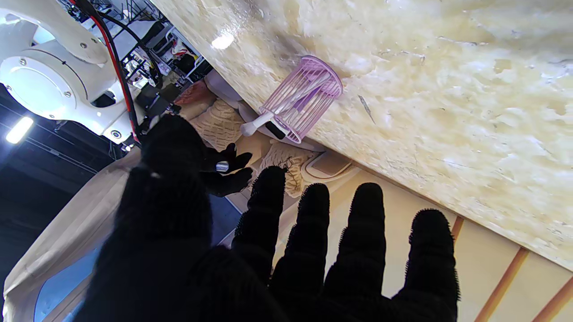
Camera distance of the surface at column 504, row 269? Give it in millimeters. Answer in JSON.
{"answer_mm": 362}

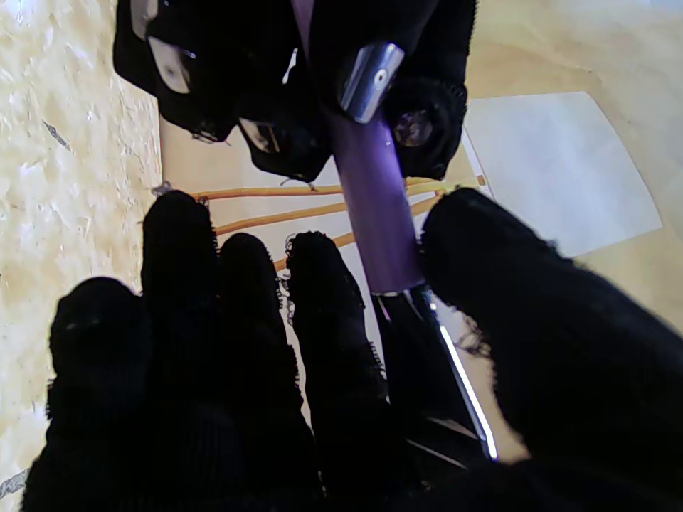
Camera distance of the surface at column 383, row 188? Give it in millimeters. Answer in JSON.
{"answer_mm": 92}

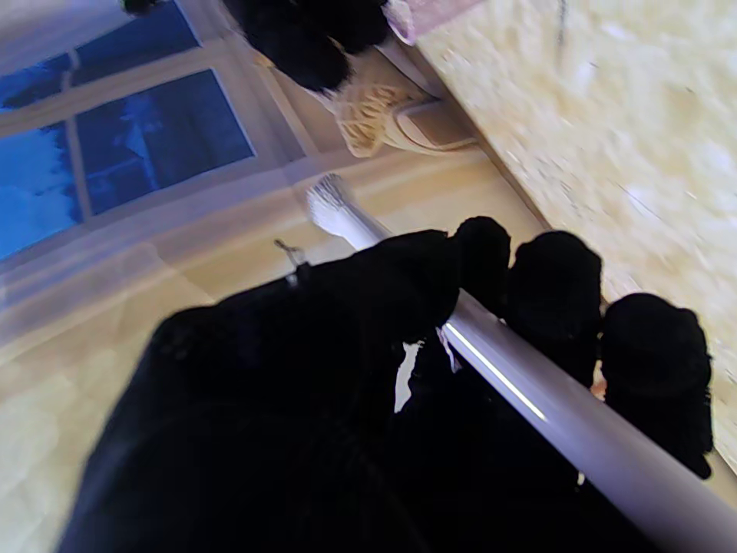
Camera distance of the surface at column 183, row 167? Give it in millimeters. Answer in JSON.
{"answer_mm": 617}

